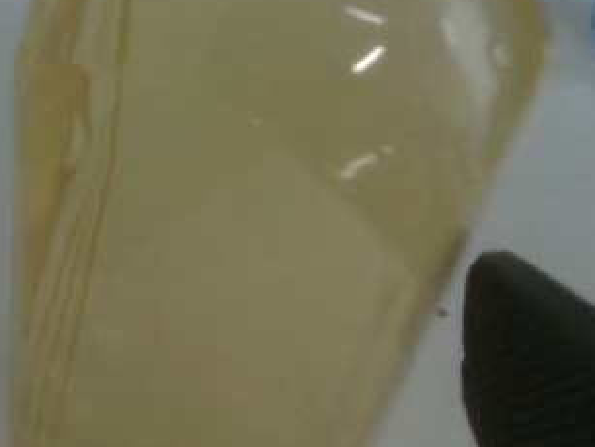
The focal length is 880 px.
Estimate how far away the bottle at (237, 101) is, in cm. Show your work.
Physical span ≈ 19.1 cm
Endpoints: (15, 98), (525, 107)
Span in the image = √((525 - 15)² + (107 - 98)²) = 510 px
Depth = focal length · physical span / span in the image = 880 · 19.1 / 510 = 33.0 cm
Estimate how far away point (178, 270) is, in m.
0.253
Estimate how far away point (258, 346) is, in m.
0.235
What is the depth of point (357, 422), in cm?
21.9
